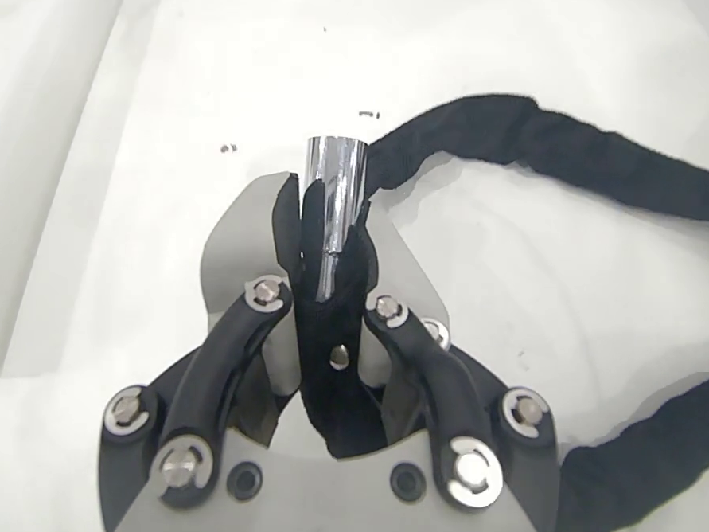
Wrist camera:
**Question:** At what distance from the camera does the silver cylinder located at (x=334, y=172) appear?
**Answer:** Approx. 12.1 centimetres

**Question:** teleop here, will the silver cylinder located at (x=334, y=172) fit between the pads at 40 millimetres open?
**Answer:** Yes

